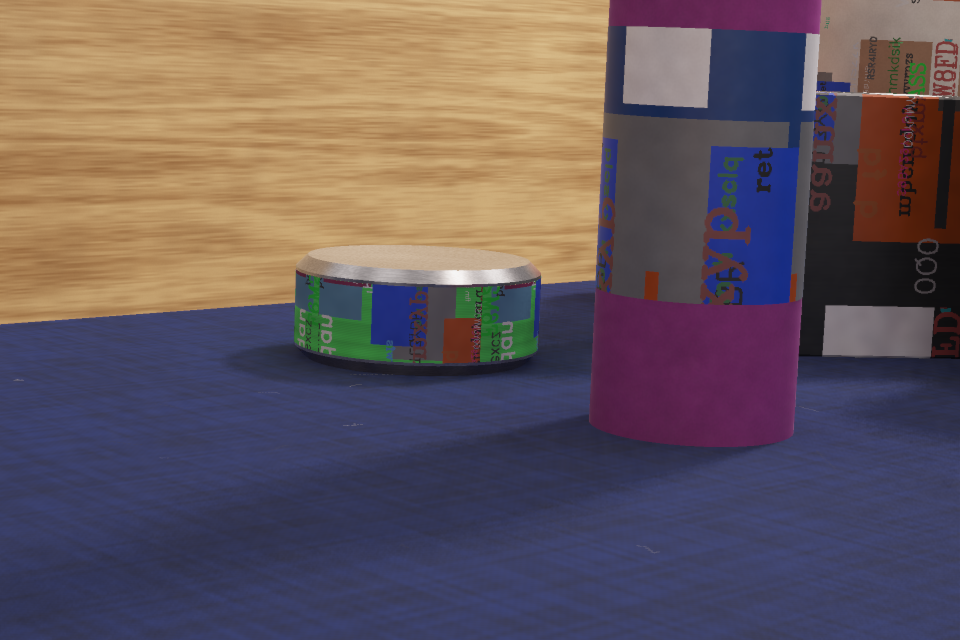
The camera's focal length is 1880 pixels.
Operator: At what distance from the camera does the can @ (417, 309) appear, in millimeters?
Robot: 610 millimetres
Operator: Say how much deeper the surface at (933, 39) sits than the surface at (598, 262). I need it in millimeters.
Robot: 255 millimetres
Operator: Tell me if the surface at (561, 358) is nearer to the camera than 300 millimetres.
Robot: no
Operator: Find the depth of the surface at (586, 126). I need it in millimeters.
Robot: 1342 millimetres
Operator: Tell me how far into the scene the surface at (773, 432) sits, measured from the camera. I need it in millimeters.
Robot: 531 millimetres
